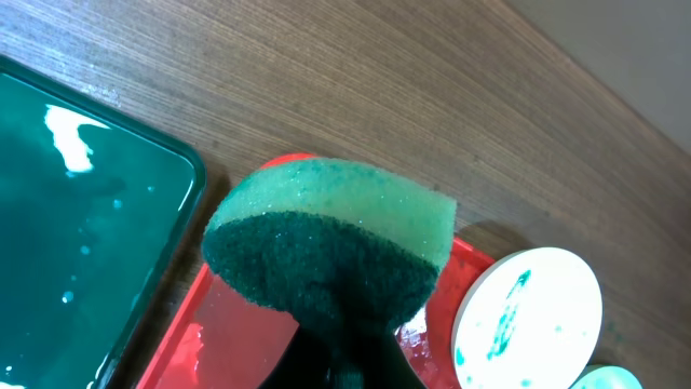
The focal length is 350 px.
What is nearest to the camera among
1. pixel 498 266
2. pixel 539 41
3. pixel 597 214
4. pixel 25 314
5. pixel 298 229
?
pixel 298 229

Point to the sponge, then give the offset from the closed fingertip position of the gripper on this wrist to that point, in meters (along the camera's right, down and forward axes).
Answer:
(324, 232), offset (-0.003, -0.026, -0.026)

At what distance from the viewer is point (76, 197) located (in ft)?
0.79

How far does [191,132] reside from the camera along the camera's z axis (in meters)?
0.27

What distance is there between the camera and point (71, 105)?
23.9 centimetres

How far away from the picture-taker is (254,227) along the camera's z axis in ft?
0.24

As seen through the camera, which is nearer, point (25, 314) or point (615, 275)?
point (25, 314)

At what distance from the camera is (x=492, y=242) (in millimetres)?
376

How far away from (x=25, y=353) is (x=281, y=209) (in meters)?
0.28

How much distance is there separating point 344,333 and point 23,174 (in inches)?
10.62

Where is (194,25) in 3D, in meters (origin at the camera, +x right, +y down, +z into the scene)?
(-0.117, -0.131, 0.268)

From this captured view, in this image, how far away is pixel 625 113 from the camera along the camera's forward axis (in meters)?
0.44

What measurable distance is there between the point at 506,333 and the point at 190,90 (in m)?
0.38

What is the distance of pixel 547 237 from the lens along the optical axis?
1.328 ft

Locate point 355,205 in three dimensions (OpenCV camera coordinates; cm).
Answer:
(0.2, 0.2, 7.0)

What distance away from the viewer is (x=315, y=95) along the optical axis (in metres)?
0.30

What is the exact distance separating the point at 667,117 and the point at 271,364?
0.55 metres
